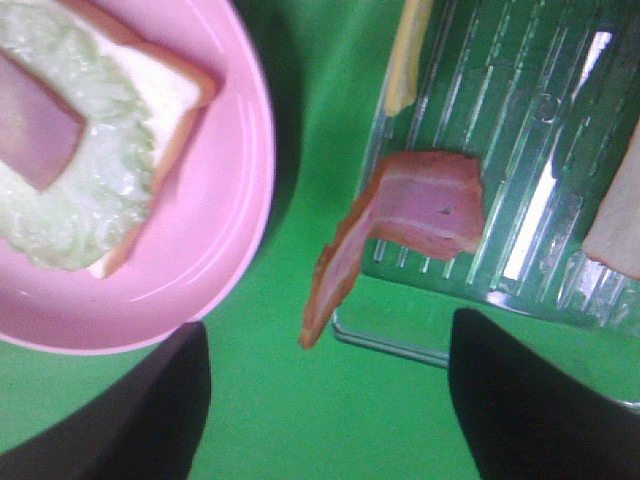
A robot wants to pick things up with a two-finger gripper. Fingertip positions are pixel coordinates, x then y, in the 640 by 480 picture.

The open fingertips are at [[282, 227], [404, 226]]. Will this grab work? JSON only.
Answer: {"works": true}

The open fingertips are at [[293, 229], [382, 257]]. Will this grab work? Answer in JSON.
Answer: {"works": true}

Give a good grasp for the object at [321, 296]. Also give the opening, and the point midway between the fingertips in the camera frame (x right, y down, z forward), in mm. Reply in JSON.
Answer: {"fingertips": [[292, 230], [382, 260]], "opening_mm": 33, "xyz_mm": [6, 8, 172]}

